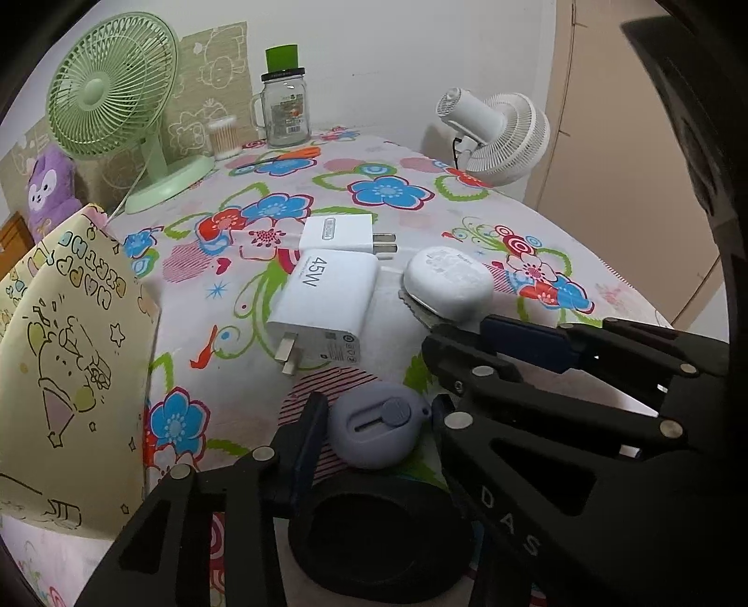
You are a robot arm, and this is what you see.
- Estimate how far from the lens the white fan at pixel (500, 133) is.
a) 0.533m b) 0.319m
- a)
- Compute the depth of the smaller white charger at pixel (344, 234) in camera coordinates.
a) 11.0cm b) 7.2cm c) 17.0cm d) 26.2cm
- c)
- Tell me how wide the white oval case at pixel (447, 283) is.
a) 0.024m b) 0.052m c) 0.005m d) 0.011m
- b)
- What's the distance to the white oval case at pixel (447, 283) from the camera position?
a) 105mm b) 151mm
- b)
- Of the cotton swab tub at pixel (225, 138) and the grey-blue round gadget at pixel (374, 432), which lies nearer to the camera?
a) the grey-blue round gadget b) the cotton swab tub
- a)
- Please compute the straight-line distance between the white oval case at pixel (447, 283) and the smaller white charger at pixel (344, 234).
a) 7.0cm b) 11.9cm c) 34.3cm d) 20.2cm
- a)
